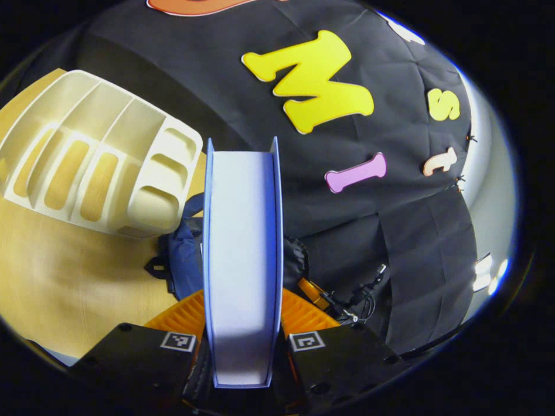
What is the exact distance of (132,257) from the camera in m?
0.32

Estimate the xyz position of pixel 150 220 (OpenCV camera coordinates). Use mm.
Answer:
(-194, 22, 237)

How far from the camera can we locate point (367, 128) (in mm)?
530

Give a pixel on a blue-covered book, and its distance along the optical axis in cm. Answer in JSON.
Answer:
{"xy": [242, 259], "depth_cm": 10.0}

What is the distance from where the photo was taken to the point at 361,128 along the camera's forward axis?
20.97 inches

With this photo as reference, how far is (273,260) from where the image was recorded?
0.10 m

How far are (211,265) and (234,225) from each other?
1.17 inches

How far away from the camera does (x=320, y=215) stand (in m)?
0.87

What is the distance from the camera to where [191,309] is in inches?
3.68

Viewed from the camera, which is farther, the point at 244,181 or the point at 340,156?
the point at 340,156

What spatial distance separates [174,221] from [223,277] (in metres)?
0.23

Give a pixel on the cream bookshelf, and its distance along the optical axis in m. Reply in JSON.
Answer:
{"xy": [94, 166], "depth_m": 0.237}

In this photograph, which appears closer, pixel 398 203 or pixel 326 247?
pixel 398 203

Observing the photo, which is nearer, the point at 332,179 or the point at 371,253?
the point at 332,179

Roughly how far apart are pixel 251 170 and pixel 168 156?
239mm

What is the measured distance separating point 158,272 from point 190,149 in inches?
13.10

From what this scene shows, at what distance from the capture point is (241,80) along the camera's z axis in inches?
14.35

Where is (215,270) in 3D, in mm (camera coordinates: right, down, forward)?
(-33, 40, 94)

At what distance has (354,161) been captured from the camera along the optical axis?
637 millimetres
